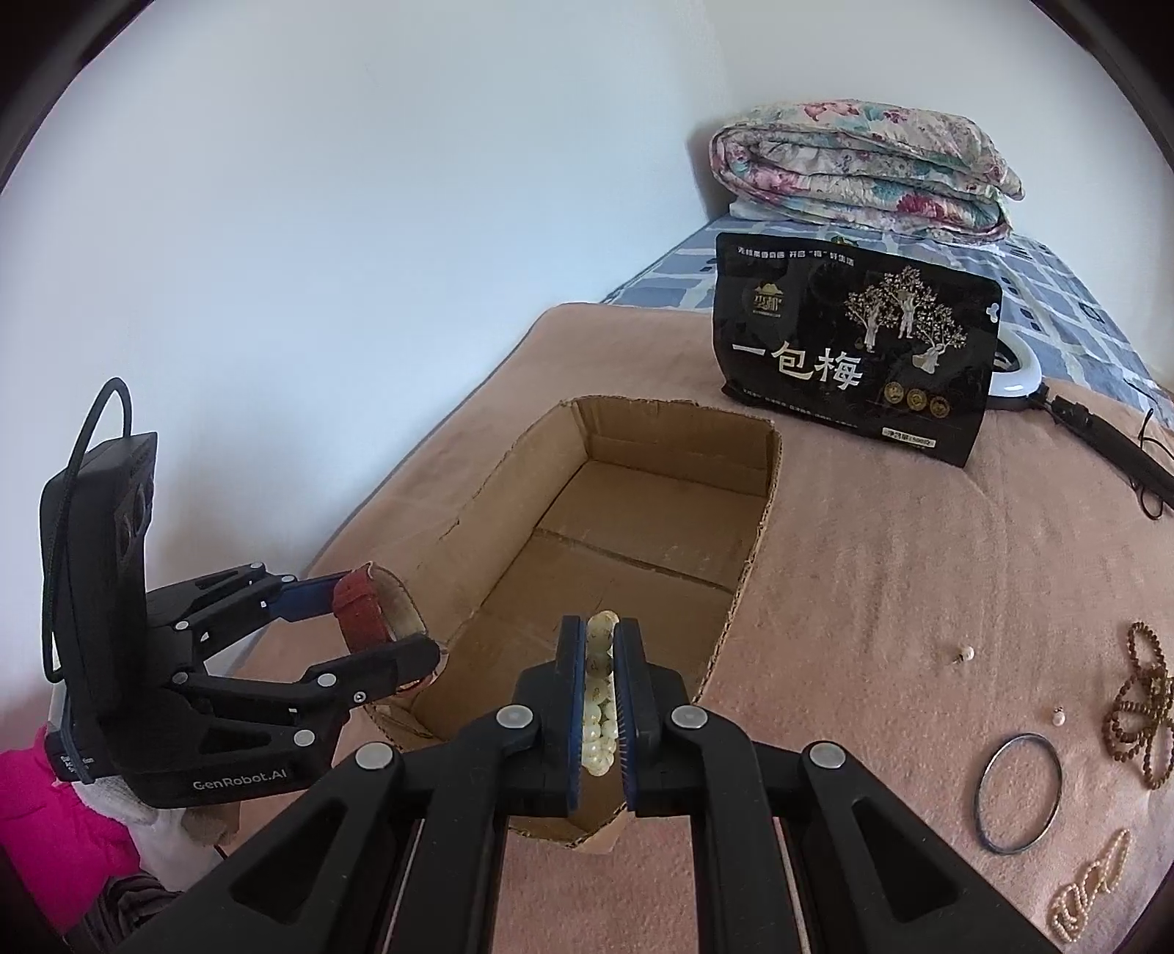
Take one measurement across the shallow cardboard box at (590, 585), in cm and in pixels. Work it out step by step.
Actual size ~ 18.2 cm
Edges: (439, 539), (724, 627)
Size in the image = sqrt((724 - 439)**2 + (627 - 539)**2) = 298 px
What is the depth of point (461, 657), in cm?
27.7
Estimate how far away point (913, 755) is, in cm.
16.4
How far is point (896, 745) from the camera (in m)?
0.172
